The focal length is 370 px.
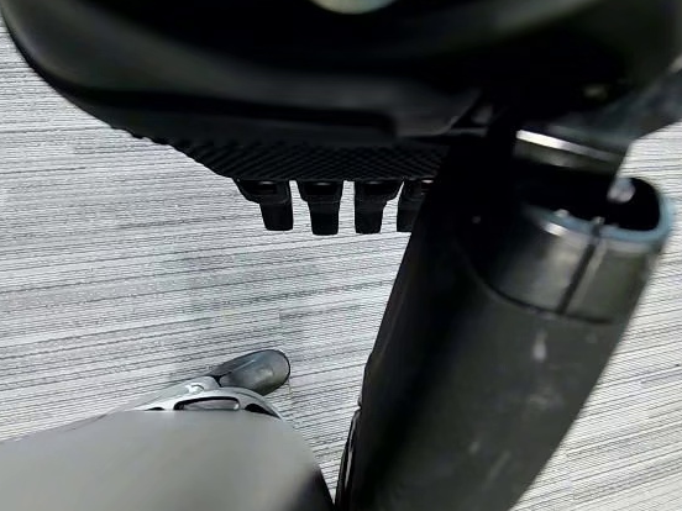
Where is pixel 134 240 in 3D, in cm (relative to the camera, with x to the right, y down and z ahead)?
(-31.6, -2.2, 58.5)

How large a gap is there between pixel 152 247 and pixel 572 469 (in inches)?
33.00

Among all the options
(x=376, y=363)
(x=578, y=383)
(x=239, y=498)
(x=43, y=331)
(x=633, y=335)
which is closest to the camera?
(x=578, y=383)

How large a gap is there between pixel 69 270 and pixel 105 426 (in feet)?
1.73

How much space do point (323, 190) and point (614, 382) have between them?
0.85 meters

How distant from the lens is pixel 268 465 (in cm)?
11.1

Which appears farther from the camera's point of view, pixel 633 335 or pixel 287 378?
pixel 633 335

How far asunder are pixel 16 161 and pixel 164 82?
0.70m

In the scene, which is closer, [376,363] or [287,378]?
[376,363]

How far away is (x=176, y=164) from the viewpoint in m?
0.62

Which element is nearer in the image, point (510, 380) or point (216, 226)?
point (510, 380)

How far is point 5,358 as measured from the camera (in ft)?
1.75

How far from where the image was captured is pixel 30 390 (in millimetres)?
533

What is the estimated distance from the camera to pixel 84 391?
542mm

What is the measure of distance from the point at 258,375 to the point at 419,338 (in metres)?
0.52

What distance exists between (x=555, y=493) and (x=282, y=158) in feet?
2.75

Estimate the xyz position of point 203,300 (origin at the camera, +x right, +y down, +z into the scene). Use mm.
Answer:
(-214, 72, 587)

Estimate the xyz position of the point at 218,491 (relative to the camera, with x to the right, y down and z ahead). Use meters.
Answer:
(-0.032, 0.062, 0.095)

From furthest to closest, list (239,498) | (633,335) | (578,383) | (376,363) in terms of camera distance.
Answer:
(633,335), (239,498), (376,363), (578,383)

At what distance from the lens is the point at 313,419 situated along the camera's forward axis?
0.58 meters

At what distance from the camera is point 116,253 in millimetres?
577

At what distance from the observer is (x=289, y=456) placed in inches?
4.65

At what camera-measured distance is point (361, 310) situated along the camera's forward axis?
2.075 ft
